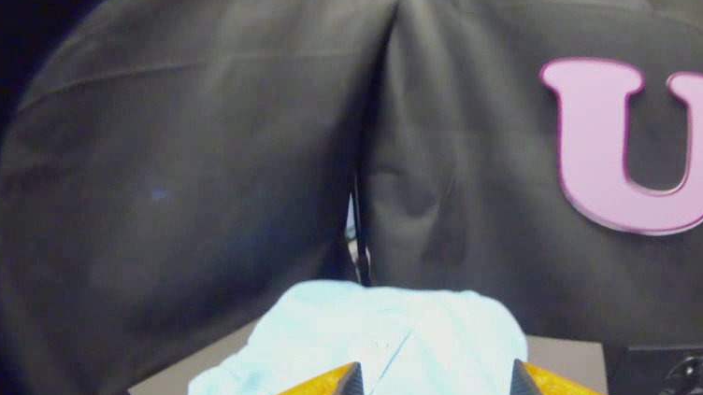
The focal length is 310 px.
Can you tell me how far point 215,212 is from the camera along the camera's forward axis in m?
0.326

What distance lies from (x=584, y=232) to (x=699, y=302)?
10.56 inches

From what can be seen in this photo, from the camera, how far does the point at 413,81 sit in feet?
1.595

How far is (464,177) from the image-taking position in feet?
1.565

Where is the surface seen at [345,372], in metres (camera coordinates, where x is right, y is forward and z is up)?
(-0.009, 0.125, -0.094)

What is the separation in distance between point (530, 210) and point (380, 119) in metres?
0.308

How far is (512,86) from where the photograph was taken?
0.401m

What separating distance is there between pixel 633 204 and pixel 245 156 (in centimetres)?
52.7

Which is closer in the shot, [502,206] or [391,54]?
[502,206]

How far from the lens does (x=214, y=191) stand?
1.071 feet

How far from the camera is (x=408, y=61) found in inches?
19.10

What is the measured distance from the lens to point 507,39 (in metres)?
0.387

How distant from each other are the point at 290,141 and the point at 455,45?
31.8cm

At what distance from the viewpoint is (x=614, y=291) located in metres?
0.332

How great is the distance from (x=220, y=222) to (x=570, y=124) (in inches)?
19.07

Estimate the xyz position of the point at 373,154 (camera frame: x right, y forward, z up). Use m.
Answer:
(0.036, 0.539, 0.087)

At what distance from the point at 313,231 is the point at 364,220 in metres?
0.146

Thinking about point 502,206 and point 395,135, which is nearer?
point 502,206

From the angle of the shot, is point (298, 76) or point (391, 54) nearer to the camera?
point (298, 76)

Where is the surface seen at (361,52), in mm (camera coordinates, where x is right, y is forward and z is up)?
(-4, 453, 272)

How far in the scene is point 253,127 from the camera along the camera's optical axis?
357 mm
